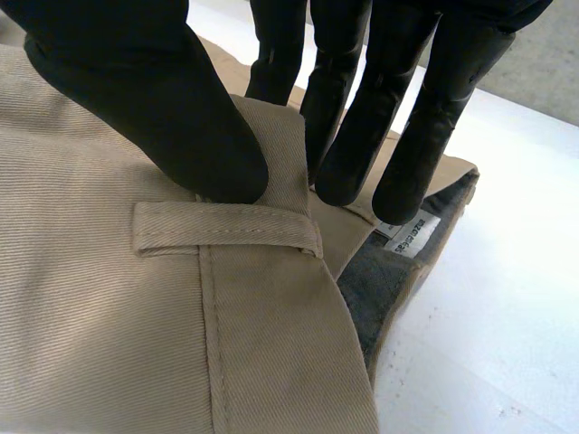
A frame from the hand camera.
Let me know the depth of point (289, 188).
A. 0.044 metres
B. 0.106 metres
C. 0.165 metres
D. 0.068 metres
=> B.
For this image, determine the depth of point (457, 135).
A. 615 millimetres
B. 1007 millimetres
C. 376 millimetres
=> C.
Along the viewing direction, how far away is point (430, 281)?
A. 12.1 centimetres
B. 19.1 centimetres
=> B.
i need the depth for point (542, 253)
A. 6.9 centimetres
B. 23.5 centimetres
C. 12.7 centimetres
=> B.
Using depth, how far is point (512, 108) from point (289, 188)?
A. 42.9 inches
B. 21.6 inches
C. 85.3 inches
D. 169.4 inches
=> B.
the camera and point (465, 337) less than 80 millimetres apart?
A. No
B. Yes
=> A.
